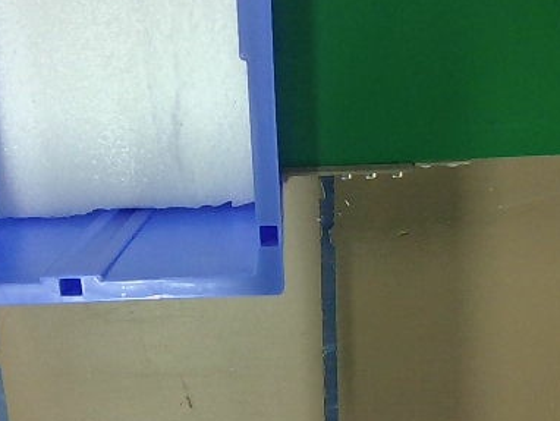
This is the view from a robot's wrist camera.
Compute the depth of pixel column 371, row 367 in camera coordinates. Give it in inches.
The camera is 19.0 in from pixel column 371, row 367.
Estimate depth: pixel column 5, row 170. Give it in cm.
It's roughly 41.4 cm from the lens.
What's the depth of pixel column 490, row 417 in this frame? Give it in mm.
Looks like 492 mm.
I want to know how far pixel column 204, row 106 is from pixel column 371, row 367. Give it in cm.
roughly 22.0 cm
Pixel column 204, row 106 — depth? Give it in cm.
Depth: 40.4 cm.
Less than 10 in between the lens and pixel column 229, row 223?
No
